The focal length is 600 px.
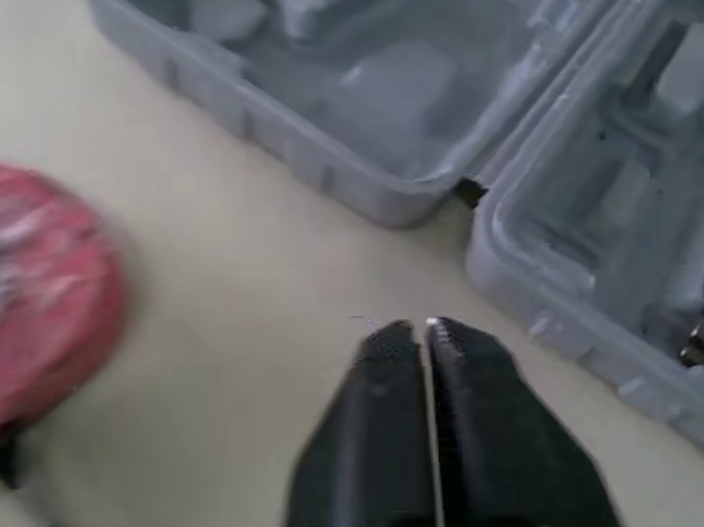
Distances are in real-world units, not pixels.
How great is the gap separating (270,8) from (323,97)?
0.140 ft

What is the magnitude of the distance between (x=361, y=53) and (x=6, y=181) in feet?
0.365

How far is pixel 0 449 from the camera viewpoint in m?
0.116

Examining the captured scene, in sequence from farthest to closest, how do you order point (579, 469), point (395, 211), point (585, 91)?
point (585, 91) → point (395, 211) → point (579, 469)

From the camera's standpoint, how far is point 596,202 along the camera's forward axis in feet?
0.560

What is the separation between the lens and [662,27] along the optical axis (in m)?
0.224

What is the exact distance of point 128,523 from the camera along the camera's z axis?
0.372 feet

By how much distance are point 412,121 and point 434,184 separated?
0.031m

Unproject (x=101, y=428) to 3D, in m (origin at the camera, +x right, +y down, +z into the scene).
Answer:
(-0.051, 0.034, 0.121)

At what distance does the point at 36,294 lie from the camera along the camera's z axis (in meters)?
0.124

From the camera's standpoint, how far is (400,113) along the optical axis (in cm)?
18.2

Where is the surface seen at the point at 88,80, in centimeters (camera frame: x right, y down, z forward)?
(-7.4, -5.2, 17.1)

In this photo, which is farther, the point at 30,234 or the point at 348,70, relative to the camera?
the point at 348,70

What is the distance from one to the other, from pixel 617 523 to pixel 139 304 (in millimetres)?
110

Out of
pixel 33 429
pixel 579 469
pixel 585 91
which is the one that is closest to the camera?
pixel 579 469

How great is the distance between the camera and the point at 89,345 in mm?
124

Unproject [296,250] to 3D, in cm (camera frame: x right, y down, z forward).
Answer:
(-1.4, -0.3, 15.1)

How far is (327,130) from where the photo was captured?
17.2 cm

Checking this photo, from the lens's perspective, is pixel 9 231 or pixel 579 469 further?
pixel 9 231

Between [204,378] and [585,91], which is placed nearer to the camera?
[204,378]

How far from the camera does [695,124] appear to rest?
0.210m

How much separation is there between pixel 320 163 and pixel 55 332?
76 millimetres

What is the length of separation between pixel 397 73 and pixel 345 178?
0.053 meters
